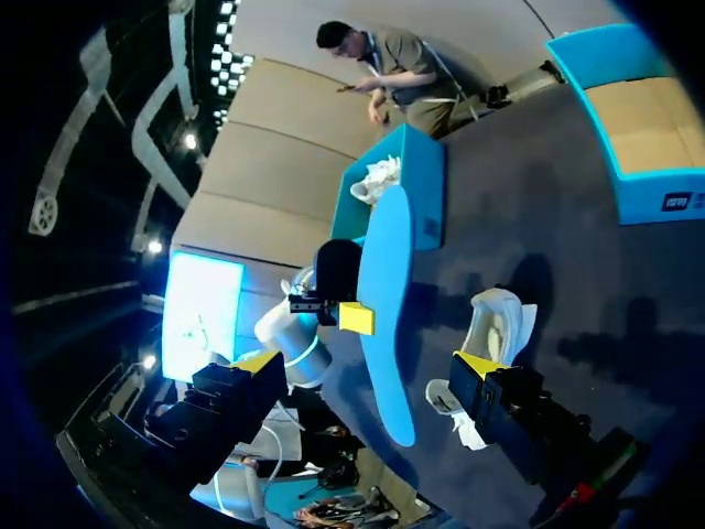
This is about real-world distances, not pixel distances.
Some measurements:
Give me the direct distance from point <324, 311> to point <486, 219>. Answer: 369 mm.
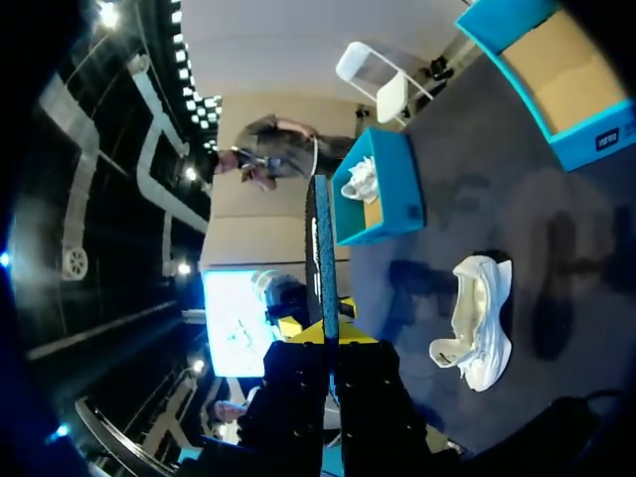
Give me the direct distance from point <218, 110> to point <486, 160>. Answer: 4924 mm.
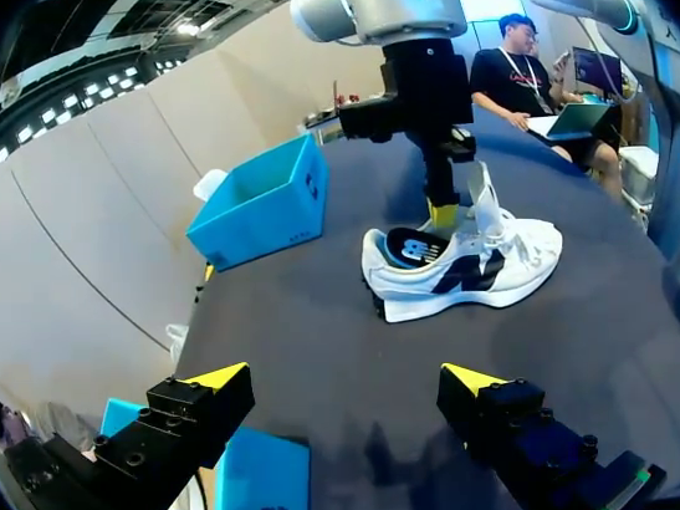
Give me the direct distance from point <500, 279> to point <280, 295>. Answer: 371 mm.
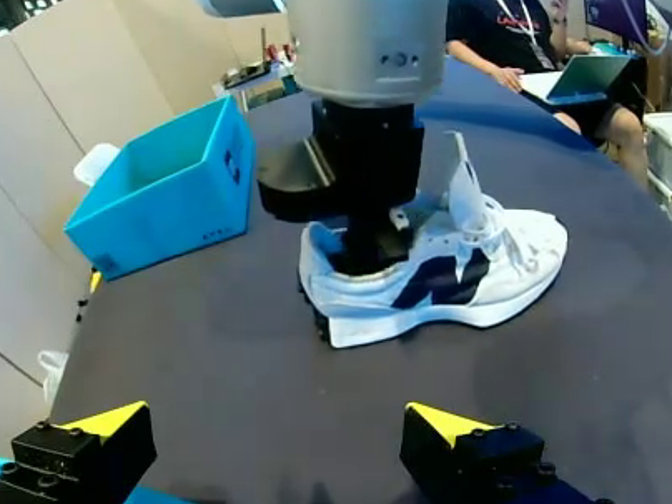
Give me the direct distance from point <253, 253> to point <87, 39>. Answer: 2575 mm.
